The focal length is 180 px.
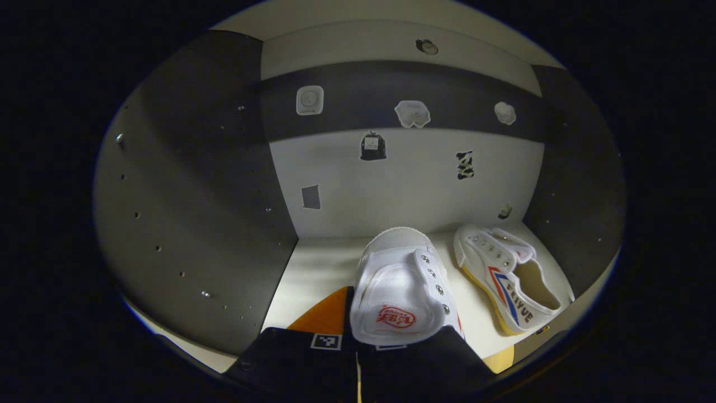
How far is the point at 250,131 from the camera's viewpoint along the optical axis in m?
0.18

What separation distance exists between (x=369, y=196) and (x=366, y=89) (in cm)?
17.4

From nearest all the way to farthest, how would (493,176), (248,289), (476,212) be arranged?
(248,289)
(493,176)
(476,212)

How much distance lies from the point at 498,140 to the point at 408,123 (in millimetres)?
156

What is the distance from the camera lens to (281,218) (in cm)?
26.5

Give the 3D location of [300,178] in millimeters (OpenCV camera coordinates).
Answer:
(-85, -42, 256)

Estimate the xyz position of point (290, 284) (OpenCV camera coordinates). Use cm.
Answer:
(-10.1, 13.7, 22.9)

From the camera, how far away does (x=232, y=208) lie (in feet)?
0.50

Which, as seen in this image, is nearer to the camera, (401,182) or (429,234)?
(401,182)

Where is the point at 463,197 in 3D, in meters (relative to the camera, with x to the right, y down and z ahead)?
(0.176, -0.010, 0.260)

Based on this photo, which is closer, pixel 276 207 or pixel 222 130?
pixel 222 130

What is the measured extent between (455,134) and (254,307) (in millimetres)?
363

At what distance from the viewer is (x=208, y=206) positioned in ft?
0.39

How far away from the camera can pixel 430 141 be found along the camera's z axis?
0.710 feet

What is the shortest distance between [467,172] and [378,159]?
0.14 m

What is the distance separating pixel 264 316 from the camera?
164 millimetres

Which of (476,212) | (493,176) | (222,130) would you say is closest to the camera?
(222,130)

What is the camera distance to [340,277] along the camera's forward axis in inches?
9.43

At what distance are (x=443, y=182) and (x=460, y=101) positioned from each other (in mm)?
142

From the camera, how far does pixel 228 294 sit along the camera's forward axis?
11.8 cm

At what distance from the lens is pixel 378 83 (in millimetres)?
177

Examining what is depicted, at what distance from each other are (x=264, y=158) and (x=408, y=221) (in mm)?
250

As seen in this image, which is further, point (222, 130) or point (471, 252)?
point (471, 252)
